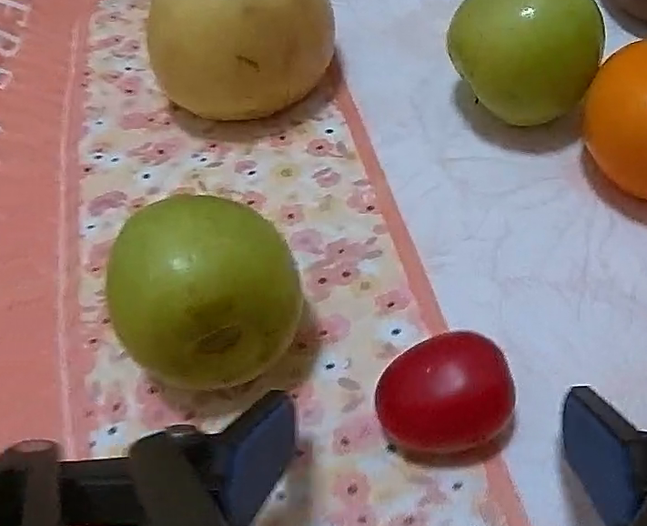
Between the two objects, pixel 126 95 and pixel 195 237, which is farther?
pixel 126 95

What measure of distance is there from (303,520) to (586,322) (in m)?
0.097

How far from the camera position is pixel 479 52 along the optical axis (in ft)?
0.685

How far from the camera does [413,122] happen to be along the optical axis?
0.242 m

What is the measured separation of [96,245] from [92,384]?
53 millimetres

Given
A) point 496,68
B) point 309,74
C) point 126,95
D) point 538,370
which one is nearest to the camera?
point 538,370

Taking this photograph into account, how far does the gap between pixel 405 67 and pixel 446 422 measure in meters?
0.155

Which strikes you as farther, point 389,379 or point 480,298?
point 480,298

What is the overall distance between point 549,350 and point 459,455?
40 millimetres

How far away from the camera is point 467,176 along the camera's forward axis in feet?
0.735

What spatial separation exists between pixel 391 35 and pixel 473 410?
6.93 inches

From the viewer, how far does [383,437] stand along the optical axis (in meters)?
0.175

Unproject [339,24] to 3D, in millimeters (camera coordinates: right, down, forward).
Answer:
(5, -104, 285)

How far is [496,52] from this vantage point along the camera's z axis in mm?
206

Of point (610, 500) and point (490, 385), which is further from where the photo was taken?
point (490, 385)

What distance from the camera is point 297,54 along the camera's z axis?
0.229 metres

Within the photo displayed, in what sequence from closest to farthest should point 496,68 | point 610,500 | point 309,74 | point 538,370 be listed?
1. point 610,500
2. point 538,370
3. point 496,68
4. point 309,74

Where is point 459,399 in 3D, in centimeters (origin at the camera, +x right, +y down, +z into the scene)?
(3.2, 3.3, 15.8)

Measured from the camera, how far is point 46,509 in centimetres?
8.3

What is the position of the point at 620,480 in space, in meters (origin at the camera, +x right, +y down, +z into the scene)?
(0.050, 0.038, 0.105)

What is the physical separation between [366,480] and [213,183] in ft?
0.386

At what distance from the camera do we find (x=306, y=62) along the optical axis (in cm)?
23.4

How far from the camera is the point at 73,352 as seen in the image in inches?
8.02
